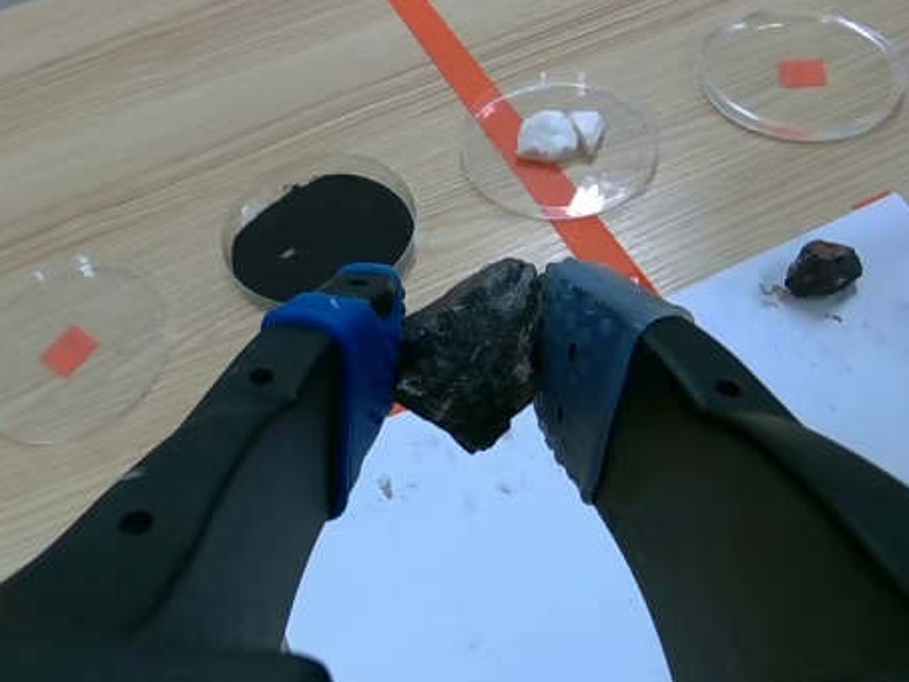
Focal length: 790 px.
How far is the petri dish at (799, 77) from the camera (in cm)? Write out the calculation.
True size ≈ 9.6 cm
Opposite edges: (701, 76), (907, 76)
Apparent size = 907 − 701 = 206 px
Depth = focal length × true size ÷ apparent size = 790 × 9.6 ÷ 206 = 36.8 cm
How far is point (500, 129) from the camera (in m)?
0.390
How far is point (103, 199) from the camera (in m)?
0.396
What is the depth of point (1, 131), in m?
0.437
